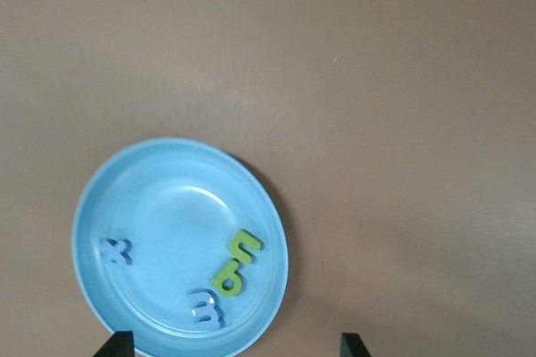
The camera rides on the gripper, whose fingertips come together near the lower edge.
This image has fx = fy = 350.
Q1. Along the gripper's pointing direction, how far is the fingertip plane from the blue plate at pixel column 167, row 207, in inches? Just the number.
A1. 6.2

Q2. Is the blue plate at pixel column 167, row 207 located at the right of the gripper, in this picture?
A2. No.

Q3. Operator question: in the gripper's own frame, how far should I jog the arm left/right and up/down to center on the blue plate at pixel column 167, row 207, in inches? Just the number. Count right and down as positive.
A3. -2.9, -2.4

